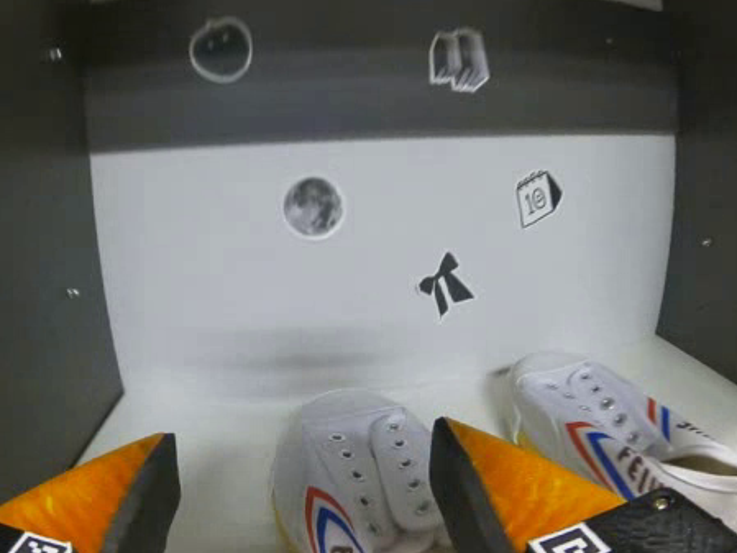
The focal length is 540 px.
- Measure the straight-line distance from the spot at [278, 95] to the spot at [69, 153]. (in inches) No need to be exact.
- Approx. 6 inches.
- Need depth of the spot at [278, 95] from the camera. (in inches) No need to be exact.
- Approx. 12 inches.
- Can you tell if the spot at [314, 227] is closer to the camera than the spot at [69, 153]?
- No.
- what is distance of the spot at [686, 455] to the camera
(in inches) No need to be exact.
- Approx. 8 inches.
